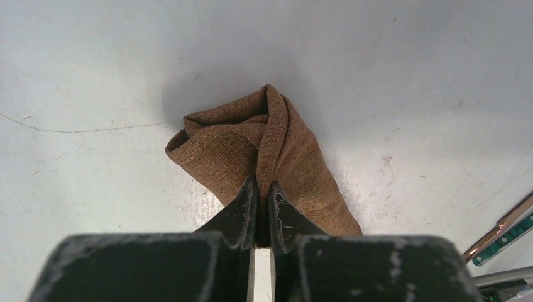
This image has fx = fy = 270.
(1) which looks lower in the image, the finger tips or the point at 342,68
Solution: the finger tips
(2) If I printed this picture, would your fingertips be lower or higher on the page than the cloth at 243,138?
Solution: lower
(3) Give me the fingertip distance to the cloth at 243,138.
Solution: 2.8 cm
